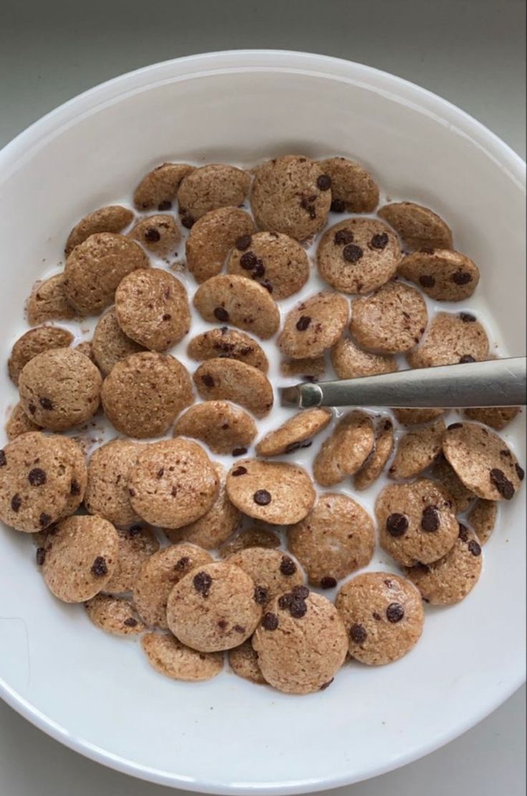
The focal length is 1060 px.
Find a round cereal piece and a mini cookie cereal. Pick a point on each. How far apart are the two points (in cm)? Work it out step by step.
Round cereal piece: pixel (301, 642), depth ≈ 23.9 cm
Mini cookie cereal: pixel (380, 617), depth ≈ 24.3 cm
Offset in the image plane ≈ 1.9 cm
Depth offset = 24.3 - 23.9 = 0.4 cm
Total distance = √(offset in the image plane² + depth offset²) = √(1.9² + 0.4²) = 1.9 cm
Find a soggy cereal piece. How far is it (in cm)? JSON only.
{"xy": [415, 521], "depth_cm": 24.4}
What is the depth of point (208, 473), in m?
0.245
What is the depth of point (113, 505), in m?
0.246
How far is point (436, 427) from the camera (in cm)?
24.5
